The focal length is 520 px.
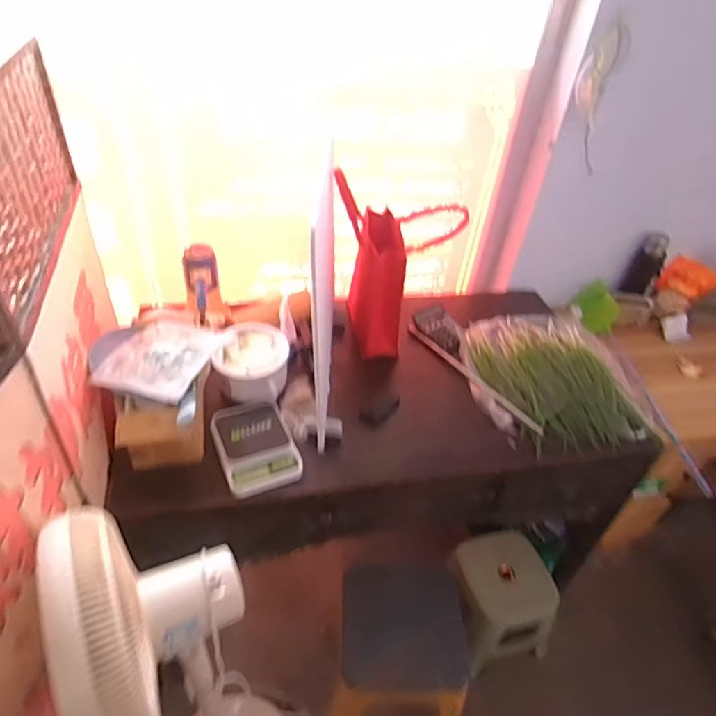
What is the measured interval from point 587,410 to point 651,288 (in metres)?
0.713

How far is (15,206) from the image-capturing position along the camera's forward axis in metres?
0.692

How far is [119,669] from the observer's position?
1.879 feet

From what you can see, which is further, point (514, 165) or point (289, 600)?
point (289, 600)

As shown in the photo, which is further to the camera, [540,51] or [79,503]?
[540,51]

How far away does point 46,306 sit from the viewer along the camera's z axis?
757 mm

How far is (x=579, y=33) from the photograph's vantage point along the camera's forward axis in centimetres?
124.9

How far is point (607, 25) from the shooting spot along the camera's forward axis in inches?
47.35

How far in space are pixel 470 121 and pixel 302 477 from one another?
106.9 cm

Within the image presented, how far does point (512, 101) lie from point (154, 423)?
3.881 feet

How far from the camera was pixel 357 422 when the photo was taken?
1.164 metres

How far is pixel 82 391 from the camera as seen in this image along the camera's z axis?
2.909ft

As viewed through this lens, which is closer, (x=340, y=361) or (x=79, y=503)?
(x=79, y=503)

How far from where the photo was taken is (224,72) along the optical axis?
1.354 meters

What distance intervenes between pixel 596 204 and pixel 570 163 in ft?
0.489

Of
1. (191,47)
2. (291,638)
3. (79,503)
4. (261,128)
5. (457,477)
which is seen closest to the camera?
(79,503)

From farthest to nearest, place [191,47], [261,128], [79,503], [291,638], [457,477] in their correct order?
[291,638] → [261,128] → [191,47] → [457,477] → [79,503]

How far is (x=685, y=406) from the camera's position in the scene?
5.001 ft

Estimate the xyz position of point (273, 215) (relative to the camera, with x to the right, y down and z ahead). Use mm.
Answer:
(-248, -419, 1526)

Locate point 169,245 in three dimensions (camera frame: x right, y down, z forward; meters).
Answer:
(-0.534, -0.319, 1.477)

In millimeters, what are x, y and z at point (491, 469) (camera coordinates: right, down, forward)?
(277, 232, 1082)

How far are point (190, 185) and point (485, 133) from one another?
0.821 metres

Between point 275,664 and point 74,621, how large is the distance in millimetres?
1333
